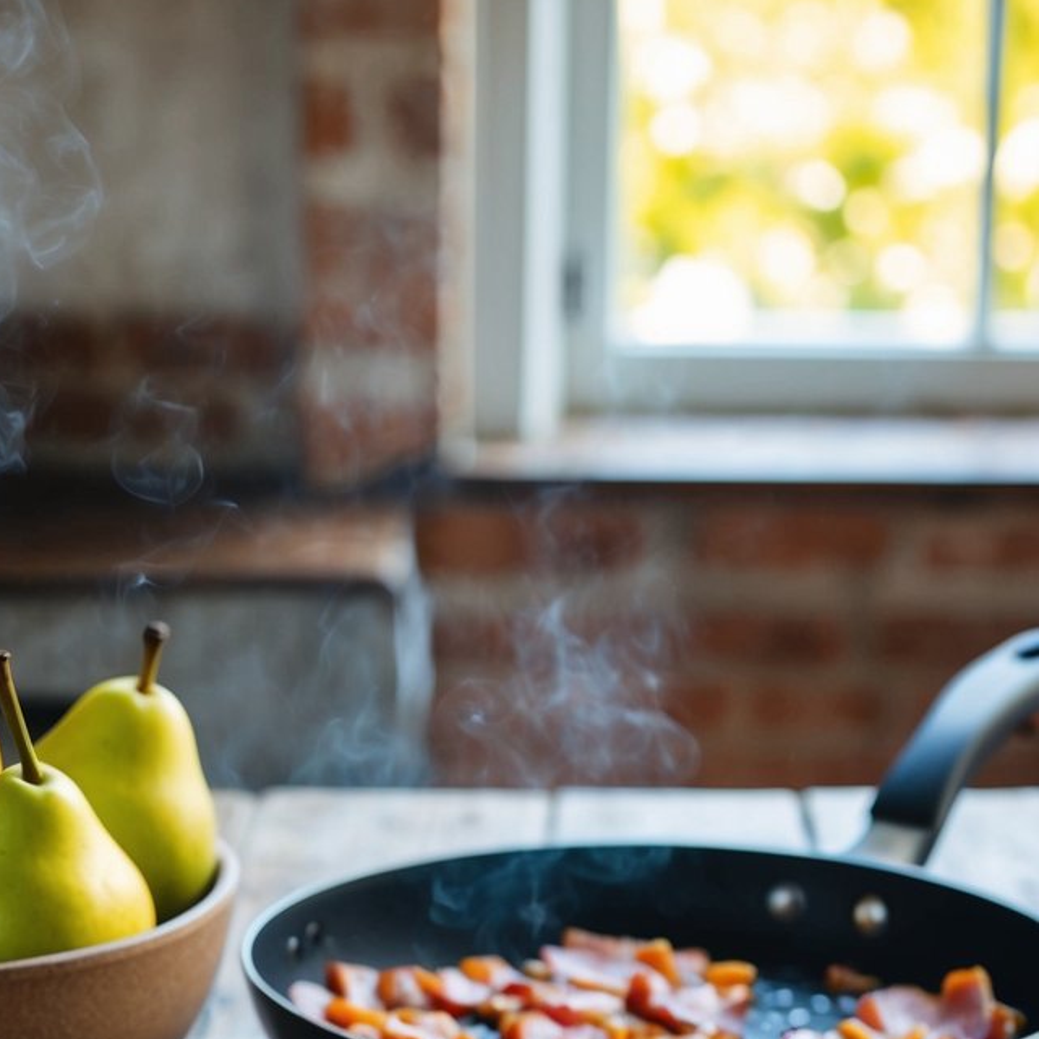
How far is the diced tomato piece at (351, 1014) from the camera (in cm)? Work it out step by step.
Opposite edges: (324, 1009), (382, 1025)
Actual size ≈ 3.2 cm
Apparent size = sqrt((382 - 324)^2 + (1025 - 1009)^2) = 60 px
Focal length ≈ 2260 px
Depth = focal length * actual size / apparent size = 2260 * 3.2 / 60 = 120.5 cm
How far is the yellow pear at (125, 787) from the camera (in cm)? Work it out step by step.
Opposite edges: (77, 700), (212, 887)
Actual size ≈ 11.8 cm
Apparent size = sqrt((212 - 77)^2 + (887 - 700)^2) = 231 px
Depth = focal length * actual size / apparent size = 2260 * 11.8 / 231 = 115.4 cm
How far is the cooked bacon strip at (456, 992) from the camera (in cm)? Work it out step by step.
Opposite edges: (420, 986), (488, 986)
Actual size ≈ 3.8 cm
Apparent size = 488 - 420 = 68 px
Depth = focal length * actual size / apparent size = 2260 * 3.8 / 68 = 126.3 cm
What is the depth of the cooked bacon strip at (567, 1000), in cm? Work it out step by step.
Opposite edges: (499, 994), (620, 1013)
Actual size ≈ 6.7 cm
Apparent size = sqrt((620 - 499)^2 + (1013 - 994)^2) = 122 px
Depth = focal length * actual size / apparent size = 2260 * 6.7 / 122 = 124.1 cm
